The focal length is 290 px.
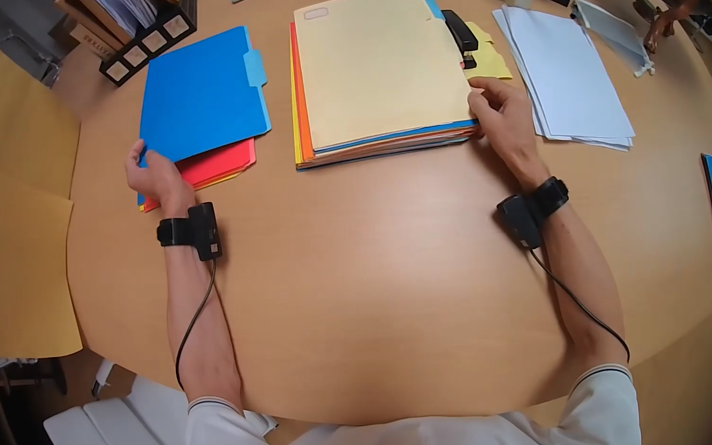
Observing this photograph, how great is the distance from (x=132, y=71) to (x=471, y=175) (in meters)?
0.800

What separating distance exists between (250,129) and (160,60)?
304 millimetres

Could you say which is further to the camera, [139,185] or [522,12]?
[522,12]

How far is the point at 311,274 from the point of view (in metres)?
0.356

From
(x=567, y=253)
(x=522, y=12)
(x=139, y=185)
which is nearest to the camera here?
(x=567, y=253)

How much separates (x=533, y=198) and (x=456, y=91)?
0.575 ft

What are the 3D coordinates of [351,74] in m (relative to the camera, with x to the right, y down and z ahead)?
(-0.005, -0.206, 0.369)

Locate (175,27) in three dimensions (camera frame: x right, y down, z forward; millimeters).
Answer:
(-412, -441, 460)

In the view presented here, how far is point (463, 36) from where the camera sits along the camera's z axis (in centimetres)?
35.0

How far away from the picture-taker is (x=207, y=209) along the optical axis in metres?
0.332

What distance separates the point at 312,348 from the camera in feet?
1.103

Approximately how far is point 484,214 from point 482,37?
1.047ft

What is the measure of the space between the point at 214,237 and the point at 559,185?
42.4 centimetres

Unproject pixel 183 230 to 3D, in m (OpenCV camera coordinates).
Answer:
(-0.223, 0.015, 0.331)

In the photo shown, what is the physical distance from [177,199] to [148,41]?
1.588ft

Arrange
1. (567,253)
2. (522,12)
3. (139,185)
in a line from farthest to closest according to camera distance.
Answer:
(522,12) → (139,185) → (567,253)

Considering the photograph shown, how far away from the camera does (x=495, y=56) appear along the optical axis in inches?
15.31

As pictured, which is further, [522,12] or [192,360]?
[522,12]

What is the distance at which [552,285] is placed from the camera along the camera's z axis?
1.020 ft

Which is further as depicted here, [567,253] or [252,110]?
[252,110]

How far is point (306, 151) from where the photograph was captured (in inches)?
14.29

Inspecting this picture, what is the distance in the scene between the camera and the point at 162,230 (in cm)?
32.1

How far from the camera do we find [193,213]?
0.328 metres
